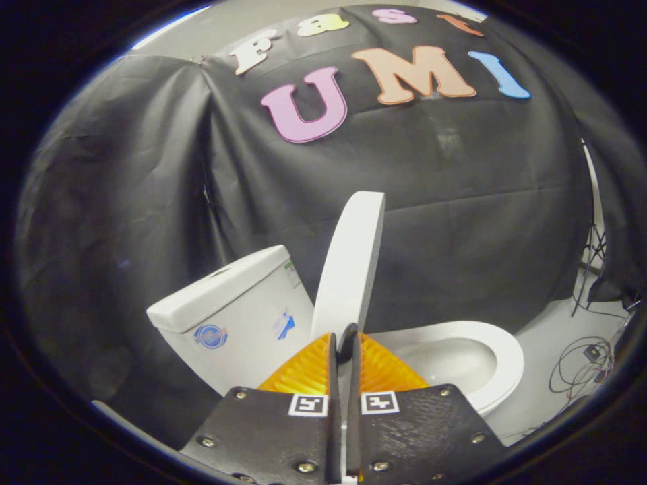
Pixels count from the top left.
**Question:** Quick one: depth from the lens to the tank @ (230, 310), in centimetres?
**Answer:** It's 29.8 centimetres away.

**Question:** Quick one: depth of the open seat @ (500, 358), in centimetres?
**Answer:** It's 24.7 centimetres away.

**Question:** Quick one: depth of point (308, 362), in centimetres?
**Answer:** It's 10.0 centimetres away.

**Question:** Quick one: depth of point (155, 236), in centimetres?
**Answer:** It's 47.2 centimetres away.

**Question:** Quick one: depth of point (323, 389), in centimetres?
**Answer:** It's 7.6 centimetres away.

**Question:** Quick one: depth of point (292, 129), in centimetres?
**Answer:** It's 70.1 centimetres away.

